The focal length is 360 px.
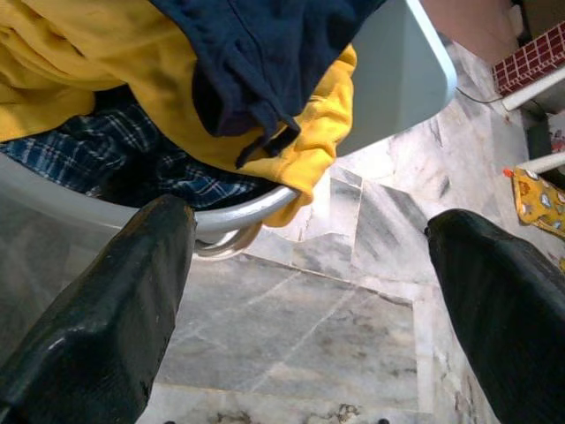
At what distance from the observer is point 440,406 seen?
41.51 inches

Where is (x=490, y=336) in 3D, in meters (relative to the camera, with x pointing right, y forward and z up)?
(0.044, 0.074, -0.027)

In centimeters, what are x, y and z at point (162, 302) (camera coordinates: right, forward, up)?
(-2.6, 7.7, -2.0)

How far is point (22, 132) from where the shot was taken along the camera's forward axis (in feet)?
0.692

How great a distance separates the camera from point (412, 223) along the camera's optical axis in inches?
47.81

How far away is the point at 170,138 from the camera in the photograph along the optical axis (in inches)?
10.36

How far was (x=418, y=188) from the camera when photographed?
1.278 m

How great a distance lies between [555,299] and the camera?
6.0cm

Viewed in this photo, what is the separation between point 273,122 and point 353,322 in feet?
2.841

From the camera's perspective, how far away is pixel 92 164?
0.793ft

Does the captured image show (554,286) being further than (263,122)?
No

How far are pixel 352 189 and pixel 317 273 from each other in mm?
310

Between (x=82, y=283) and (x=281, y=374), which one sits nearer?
(x=82, y=283)

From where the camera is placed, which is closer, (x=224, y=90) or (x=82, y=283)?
(x=82, y=283)

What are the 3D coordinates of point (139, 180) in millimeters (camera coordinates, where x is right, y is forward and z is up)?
(-104, 258, 21)

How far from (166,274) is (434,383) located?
4.002 ft

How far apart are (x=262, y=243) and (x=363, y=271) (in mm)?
336

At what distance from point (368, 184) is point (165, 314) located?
1137 mm

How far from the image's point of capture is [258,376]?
0.820m

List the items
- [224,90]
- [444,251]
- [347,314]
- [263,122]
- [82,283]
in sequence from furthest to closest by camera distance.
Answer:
1. [347,314]
2. [263,122]
3. [224,90]
4. [444,251]
5. [82,283]

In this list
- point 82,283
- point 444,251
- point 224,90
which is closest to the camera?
point 82,283

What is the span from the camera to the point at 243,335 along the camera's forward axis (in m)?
0.831

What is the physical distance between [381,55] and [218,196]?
9.78 inches
